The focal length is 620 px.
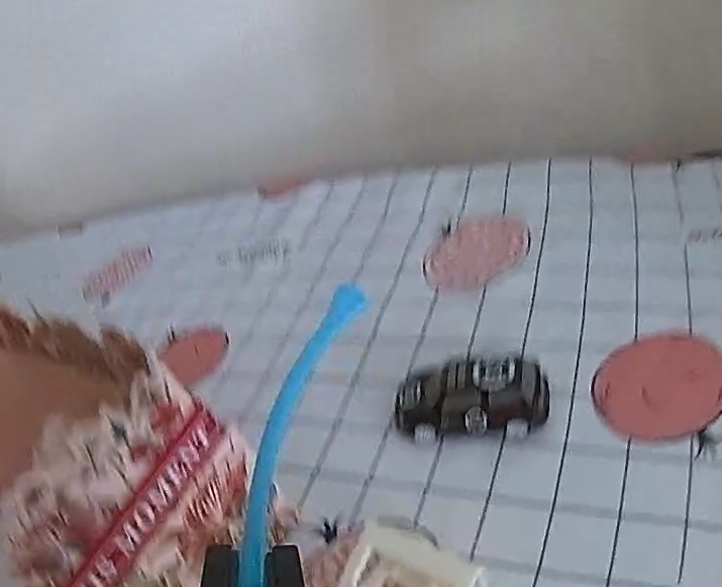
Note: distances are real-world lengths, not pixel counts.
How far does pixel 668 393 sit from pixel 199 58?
453mm

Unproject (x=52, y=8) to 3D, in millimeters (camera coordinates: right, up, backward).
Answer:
(-282, 293, -510)

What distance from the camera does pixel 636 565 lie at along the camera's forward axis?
20.8 cm

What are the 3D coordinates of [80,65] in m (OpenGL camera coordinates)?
(-0.268, 0.241, -0.553)

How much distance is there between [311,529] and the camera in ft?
0.882

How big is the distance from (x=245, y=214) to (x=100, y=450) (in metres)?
0.348

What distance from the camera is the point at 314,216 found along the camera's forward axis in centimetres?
47.2

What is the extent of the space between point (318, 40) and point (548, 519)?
39.0 cm

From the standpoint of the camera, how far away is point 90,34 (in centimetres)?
52.4

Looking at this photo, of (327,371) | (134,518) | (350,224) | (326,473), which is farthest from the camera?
(350,224)

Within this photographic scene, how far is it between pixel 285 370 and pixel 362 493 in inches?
4.06

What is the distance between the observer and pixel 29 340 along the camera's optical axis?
1.001 ft

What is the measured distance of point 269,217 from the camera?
498 millimetres

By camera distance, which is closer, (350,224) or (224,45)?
(350,224)

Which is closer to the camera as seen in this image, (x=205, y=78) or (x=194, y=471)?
(x=194, y=471)

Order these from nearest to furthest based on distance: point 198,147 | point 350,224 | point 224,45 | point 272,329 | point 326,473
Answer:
1. point 326,473
2. point 272,329
3. point 350,224
4. point 224,45
5. point 198,147

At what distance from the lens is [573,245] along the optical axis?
35.5 centimetres

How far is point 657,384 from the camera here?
266mm

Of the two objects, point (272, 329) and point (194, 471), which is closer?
point (194, 471)

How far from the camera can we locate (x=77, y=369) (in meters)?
0.289

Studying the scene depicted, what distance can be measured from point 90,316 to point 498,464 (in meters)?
0.367

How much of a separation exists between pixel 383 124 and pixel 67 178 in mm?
400

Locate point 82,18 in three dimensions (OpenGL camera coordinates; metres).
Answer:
(-0.249, 0.275, -0.512)
